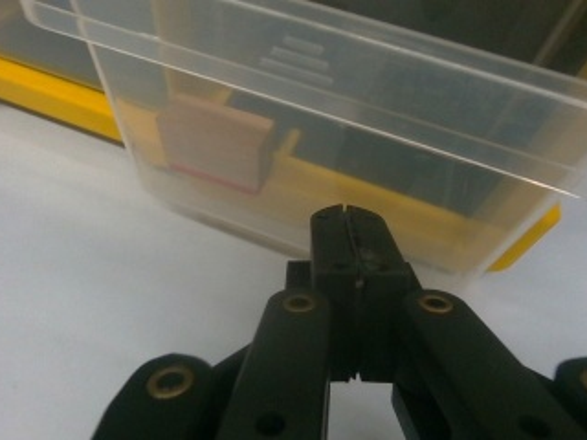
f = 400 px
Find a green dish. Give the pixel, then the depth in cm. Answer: Not in view.
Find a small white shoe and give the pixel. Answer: Can't see any small white shoe.
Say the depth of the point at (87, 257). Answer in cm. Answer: 15.2 cm.
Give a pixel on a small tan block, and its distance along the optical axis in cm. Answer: (219, 142), 12.7 cm
